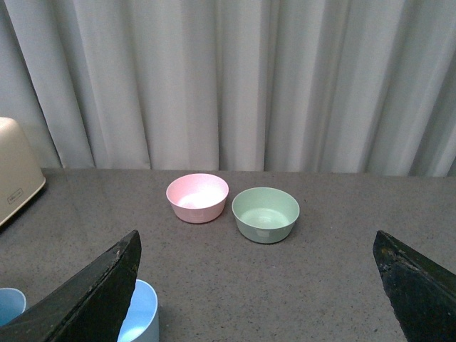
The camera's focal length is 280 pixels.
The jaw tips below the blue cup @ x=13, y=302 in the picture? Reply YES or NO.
NO
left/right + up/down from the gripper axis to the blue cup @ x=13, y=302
left 9.7 inches, down 8.2 inches
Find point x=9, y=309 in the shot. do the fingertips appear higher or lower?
higher
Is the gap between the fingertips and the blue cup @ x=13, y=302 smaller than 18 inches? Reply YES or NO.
YES
